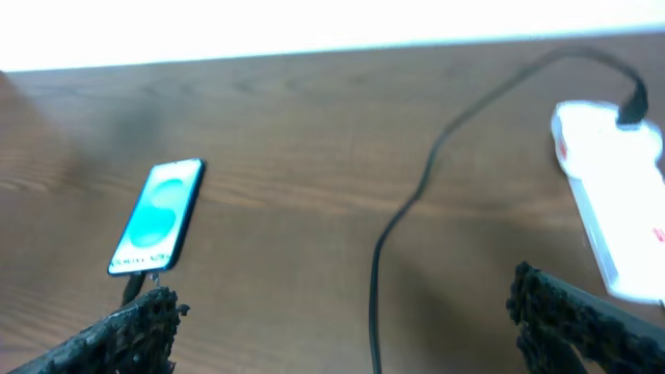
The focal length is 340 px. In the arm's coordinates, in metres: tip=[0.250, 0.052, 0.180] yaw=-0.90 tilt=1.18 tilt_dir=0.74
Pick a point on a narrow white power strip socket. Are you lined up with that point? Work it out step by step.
Narrow white power strip socket: pixel (608, 154)
Spot straight below the gripper: below the image
Error right in the image ≈ 0.213 m
Error up in the image ≈ 0.174 m
Image right, in the arm's axes = (cos(yaw), sin(yaw)) = (cos(-0.90), sin(-0.90)) = (0.622, -0.783)
Image up, in the arm's axes = (-sin(yaw), cos(yaw)) = (0.783, 0.622)
Move = error right × image right + error up × image up = 0.213 × (0.622, -0.783) + 0.174 × (0.783, 0.622) = (0.269, -0.059) m
Goal = tip + move = (0.250, 0.052) + (0.269, -0.059) = (0.519, -0.007) m
Distance to move = √(0.269² + (-0.059)²) = 0.275 m
Lined up (within 0.02 m)? 0.275 ≥ 0.02, so no
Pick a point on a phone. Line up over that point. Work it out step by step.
Phone: pixel (147, 254)
Spot straight below the gripper: below the image
Error right in the image ≈ -0.226 m
Error up in the image ≈ 0.145 m
Image right, in the arm's axes = (cos(yaw), sin(yaw)) = (cos(-0.90), sin(-0.90)) = (0.622, -0.783)
Image up, in the arm's axes = (-sin(yaw), cos(yaw)) = (0.783, 0.622)
Move = error right × image right + error up × image up = -0.226 × (0.622, -0.783) + 0.145 × (0.783, 0.622) = (-0.027, 0.267) m
Goal = tip + move = (0.250, 0.052) + (-0.027, 0.267) = (0.223, 0.319) m
Distance to move = √((-0.027)² + 0.267²) = 0.268 m
Lined up before the move (within 0.02 m)? 0.268 ≥ 0.02, so no
